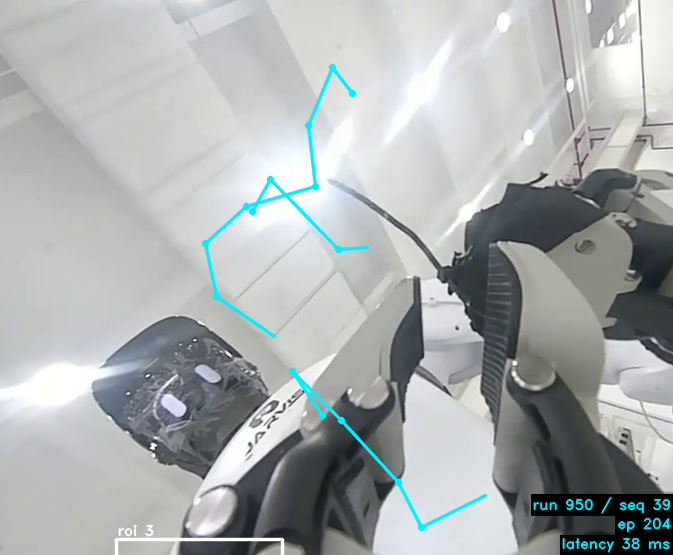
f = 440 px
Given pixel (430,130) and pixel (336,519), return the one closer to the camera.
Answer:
Pixel (336,519).
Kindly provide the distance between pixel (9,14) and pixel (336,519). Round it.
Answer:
3.9 m.
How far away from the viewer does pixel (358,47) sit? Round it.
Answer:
4.3 m.
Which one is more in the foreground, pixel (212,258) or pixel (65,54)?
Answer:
Pixel (65,54).
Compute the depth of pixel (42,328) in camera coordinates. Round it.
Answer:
3.9 m.
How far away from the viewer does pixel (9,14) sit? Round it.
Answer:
3.1 m.
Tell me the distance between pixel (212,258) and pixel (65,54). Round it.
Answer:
1.6 m.
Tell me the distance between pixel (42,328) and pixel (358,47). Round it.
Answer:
3.6 m.
